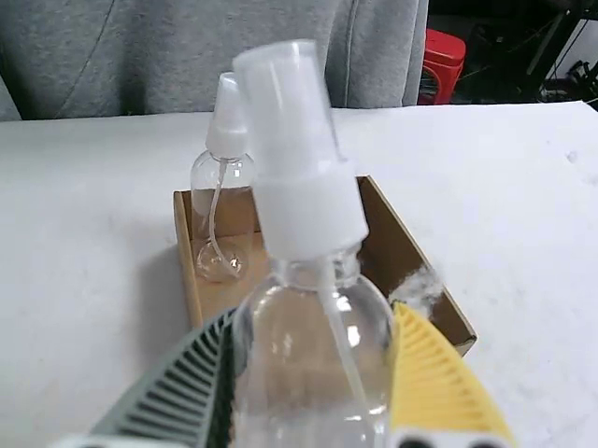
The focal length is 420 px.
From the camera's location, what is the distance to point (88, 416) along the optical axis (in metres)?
0.227

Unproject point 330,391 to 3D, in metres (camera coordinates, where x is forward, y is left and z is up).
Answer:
(0.092, -0.007, -0.037)

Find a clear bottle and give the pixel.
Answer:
(312,345)

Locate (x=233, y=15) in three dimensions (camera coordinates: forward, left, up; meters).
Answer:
(0.383, 0.061, 0.189)

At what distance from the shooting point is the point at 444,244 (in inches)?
14.27

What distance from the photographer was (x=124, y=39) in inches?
14.80

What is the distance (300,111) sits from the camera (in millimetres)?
83

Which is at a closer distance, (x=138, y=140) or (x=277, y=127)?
(x=277, y=127)

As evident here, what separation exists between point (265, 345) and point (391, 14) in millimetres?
436

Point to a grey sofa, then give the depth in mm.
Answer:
(187, 47), 391 mm

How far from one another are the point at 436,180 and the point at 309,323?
14.28 inches

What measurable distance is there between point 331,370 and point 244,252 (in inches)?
8.31

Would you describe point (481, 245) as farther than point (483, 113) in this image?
No

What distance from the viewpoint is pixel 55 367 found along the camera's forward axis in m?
0.241

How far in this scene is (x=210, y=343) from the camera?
0.098 meters

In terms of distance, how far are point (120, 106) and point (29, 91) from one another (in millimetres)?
78

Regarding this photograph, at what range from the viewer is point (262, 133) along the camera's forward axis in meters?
0.085

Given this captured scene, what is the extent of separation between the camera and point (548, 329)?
1.053 feet

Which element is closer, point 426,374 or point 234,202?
point 426,374
